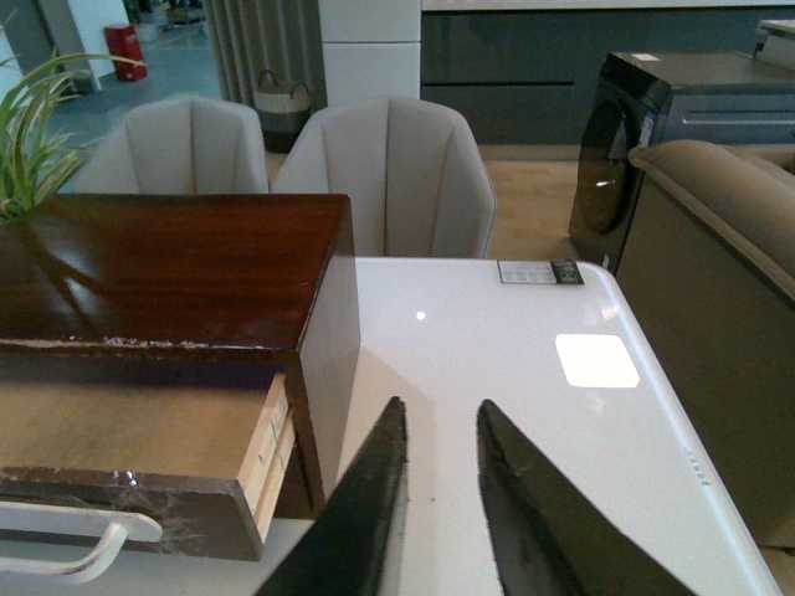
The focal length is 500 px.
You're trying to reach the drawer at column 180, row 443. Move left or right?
left
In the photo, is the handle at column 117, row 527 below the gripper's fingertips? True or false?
true
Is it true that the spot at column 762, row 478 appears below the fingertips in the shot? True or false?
true
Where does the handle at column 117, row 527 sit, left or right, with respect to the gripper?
left
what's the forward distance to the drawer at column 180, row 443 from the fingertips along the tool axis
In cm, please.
around 19.1 cm
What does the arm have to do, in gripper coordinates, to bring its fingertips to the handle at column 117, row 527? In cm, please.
left 16.7 cm, down 17.9 cm and forward 10.1 cm
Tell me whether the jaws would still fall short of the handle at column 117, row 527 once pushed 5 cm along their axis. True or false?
true
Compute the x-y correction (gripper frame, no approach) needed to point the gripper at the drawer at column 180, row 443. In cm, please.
left 17.1 cm and down 20.6 cm
